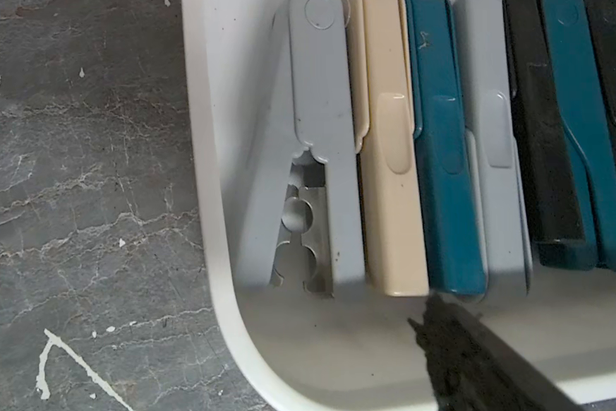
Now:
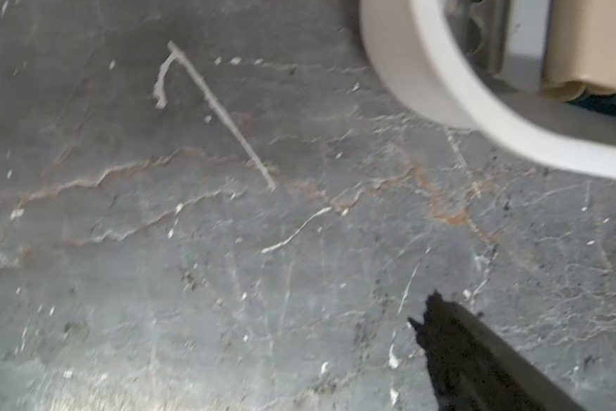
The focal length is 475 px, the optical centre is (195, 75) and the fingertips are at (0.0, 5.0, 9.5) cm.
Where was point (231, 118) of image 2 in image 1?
[114, 389]
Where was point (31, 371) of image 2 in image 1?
out of view
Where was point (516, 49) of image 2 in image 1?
[341, 276]
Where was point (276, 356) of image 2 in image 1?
out of view
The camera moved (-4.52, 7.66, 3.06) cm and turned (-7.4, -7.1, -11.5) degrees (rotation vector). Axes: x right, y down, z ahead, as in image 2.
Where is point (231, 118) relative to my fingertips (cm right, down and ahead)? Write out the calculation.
Match in image 1: (114, 389)
Lens distortion: small, but non-square pixels can throw off triangulation
Estimated depth ≈ 19.5 cm
Right of the camera = (x − centre x) × depth ÷ focal length = (231 − 195) × 19.5 ÷ 475 = 1.5 cm
Down from the camera = (y − centre y) × depth ÷ focal length = (118 − 75) × 19.5 ÷ 475 = 1.8 cm
From the fingertips = (right, down, depth) − fingertips = (1.5, 1.8, 19.5) − (0.0, 5.0, 9.5) = (1.5, -3.2, 10.0) cm
If I closed now, would that point be between the fingertips? no
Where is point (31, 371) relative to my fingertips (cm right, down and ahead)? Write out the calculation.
Match in image 1: out of view, so can't triangulate
Estimated depth ≈ 17.8 cm
Right of the camera ≈ -6.2 cm
Down from the camera ≈ 10.4 cm
From the fingertips = (right, down, depth) − fingertips = (-6.2, 10.4, 17.8) − (0.0, 5.0, 9.5) = (-6.2, 5.4, 8.3) cm
If I closed now, would that point be between the fingertips? no
